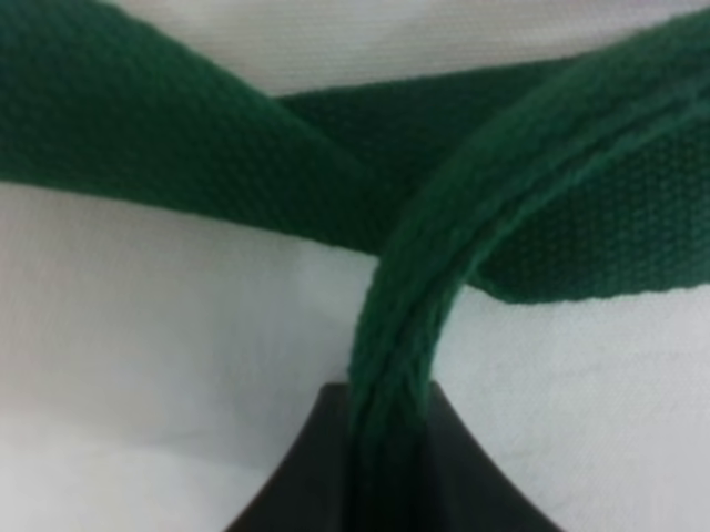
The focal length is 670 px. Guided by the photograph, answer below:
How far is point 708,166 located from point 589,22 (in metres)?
0.03

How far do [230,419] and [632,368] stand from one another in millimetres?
82

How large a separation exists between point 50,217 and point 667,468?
5.24 inches

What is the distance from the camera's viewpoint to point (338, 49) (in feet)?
0.39

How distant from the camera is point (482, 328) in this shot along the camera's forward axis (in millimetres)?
134

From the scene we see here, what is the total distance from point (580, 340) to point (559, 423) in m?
0.02

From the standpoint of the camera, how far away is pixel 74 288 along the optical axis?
0.419 feet

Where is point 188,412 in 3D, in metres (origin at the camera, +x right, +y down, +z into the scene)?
(-0.033, 0.030, 0.135)

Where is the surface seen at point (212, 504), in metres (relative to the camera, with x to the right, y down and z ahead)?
(-0.029, 0.050, 0.141)

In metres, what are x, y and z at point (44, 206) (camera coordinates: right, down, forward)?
(-0.056, -0.010, 0.123)

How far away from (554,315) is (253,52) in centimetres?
7.5

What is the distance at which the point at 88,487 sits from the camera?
14.0 cm

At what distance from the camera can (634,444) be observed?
14.2 centimetres

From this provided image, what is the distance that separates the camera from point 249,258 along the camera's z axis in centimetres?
12.6

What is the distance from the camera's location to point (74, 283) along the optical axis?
12.8 centimetres

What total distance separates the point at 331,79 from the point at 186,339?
56mm

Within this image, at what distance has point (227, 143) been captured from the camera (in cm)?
11.0

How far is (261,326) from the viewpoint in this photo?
0.428 feet
